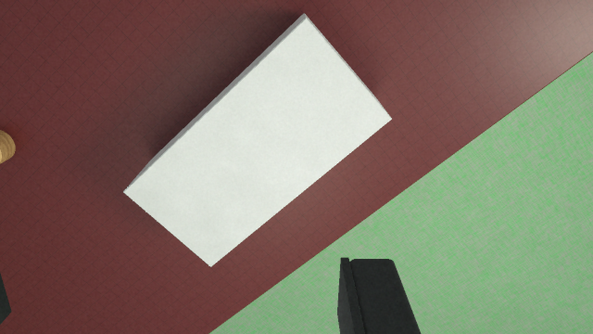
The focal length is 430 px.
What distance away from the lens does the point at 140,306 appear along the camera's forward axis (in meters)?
0.544

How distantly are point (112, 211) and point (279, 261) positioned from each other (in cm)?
20.2

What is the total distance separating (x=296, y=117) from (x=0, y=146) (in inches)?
12.33

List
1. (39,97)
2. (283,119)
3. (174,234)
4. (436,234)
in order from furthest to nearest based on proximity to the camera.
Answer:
(436,234) > (39,97) > (174,234) > (283,119)

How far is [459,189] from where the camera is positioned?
3.809 feet

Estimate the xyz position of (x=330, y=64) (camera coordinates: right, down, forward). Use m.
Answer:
(0.027, -0.083, 0.347)

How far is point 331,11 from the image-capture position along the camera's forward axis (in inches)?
16.21

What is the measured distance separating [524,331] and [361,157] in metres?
1.208

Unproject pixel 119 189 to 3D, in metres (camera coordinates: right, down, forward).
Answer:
(-0.199, 0.025, 0.482)

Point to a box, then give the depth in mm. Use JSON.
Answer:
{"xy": [258, 144], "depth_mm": 373}

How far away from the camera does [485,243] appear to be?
122.5cm

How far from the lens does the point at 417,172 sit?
1.556ft

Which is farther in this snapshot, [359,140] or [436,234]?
[436,234]

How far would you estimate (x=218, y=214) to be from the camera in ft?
1.309

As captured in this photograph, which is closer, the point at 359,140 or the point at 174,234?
the point at 359,140

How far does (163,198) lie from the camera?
393 mm

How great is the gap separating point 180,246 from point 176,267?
1.22 inches

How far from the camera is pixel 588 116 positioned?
1085 mm
